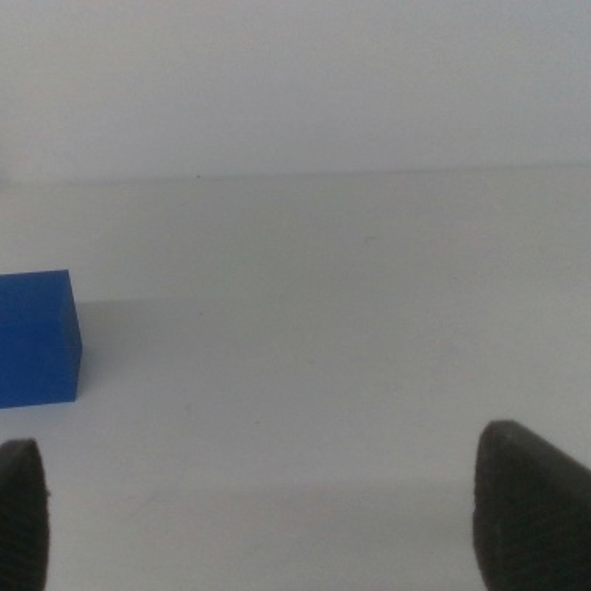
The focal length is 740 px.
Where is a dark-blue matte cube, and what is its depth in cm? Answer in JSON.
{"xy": [17, 330], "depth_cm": 36.1}
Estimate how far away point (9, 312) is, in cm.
36.7
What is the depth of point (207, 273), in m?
0.50
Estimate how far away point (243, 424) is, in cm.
36.5
